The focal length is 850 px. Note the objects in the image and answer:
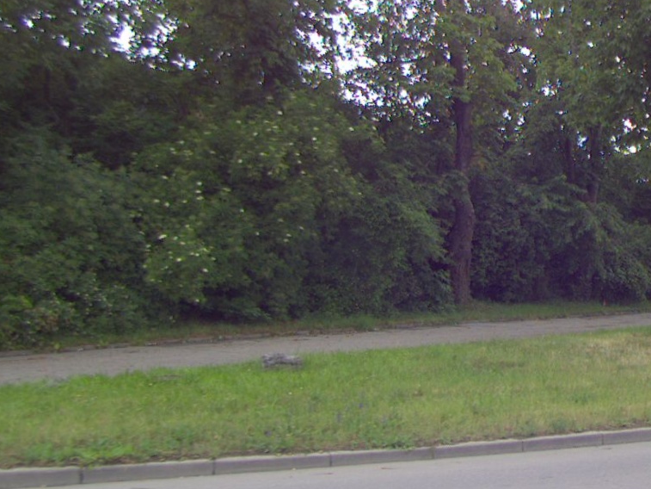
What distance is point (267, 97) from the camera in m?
19.6

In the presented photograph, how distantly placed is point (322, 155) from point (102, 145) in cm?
719

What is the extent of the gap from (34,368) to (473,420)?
654cm

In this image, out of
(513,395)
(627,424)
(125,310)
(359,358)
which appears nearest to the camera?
(627,424)

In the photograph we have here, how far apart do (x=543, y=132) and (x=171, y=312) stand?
1693cm

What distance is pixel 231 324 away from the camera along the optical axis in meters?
18.3

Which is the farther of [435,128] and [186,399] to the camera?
[435,128]

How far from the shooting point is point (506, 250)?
2685 centimetres

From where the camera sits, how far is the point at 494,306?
79.9ft

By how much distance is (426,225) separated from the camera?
21.1 meters

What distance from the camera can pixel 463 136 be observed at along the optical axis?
2544 centimetres

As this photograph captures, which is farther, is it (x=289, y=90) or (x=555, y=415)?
(x=289, y=90)

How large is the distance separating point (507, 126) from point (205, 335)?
64.7 ft

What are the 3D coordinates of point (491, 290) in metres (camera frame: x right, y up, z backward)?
(5.46, -1.45, -27.75)

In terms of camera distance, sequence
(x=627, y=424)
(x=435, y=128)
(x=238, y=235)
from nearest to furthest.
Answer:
(x=627, y=424), (x=238, y=235), (x=435, y=128)

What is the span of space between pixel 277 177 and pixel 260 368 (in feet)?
26.4

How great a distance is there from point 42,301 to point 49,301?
0.12 m

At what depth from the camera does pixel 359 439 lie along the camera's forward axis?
7992 millimetres

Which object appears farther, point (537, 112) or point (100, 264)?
point (537, 112)

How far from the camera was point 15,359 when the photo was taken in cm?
1364

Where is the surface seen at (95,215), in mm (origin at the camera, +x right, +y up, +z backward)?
(-4201, 499, -17506)

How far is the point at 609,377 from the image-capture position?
11358 millimetres

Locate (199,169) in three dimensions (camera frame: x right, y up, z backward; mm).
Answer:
(-2464, 1466, -18558)
